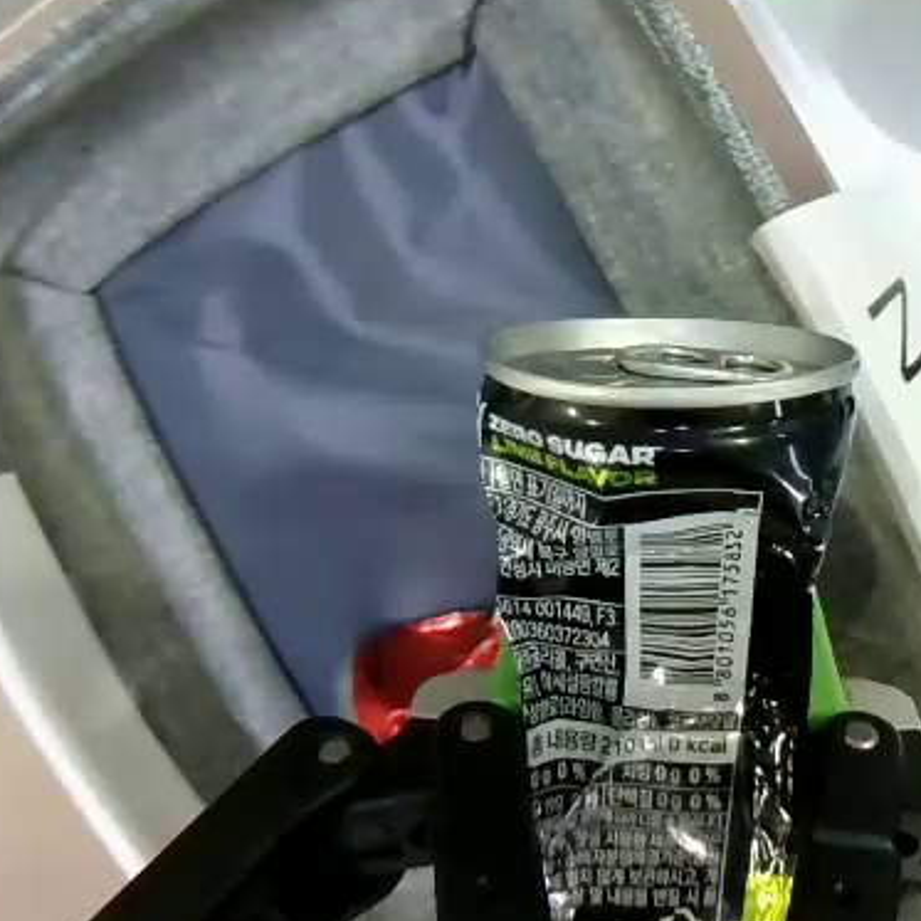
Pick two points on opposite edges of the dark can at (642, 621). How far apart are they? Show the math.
Actual size ≈ 3.9 cm
Edge pixels: (499, 608), (809, 638)
Size in the image = √((809 - 499)² + (638 - 608)²) = 311 px
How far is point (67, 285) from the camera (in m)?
0.265
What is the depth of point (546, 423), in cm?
10.0
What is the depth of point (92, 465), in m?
0.263
